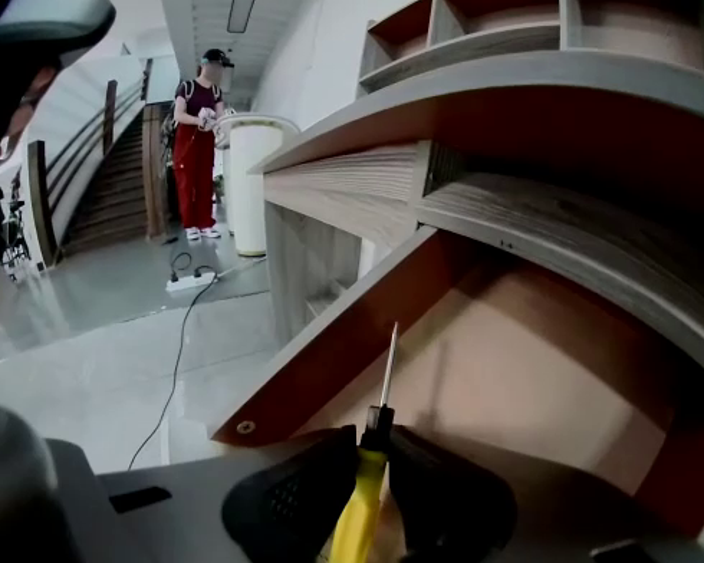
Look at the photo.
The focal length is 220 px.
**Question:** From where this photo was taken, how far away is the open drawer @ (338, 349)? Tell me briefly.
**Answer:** The open drawer @ (338, 349) lies at roughly 12.2 cm from the camera.

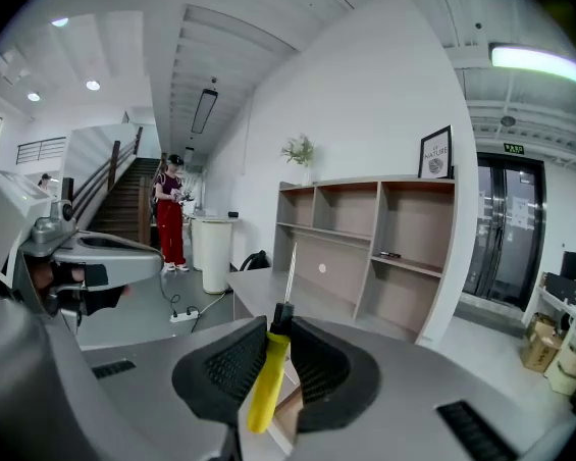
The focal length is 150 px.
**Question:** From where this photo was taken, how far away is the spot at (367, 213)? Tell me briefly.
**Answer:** The spot at (367, 213) lies at roughly 67.6 cm from the camera.

